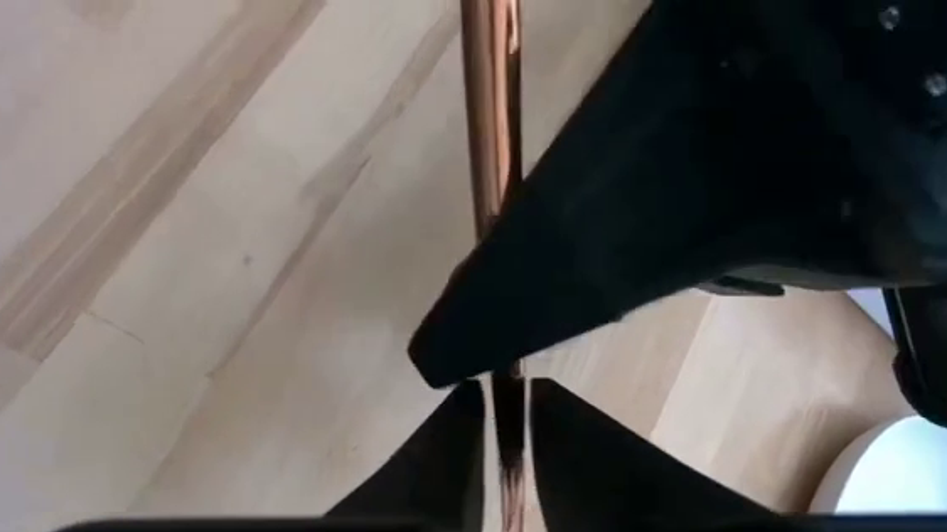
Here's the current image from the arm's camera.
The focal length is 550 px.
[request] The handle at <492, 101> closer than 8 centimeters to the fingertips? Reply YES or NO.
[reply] YES.
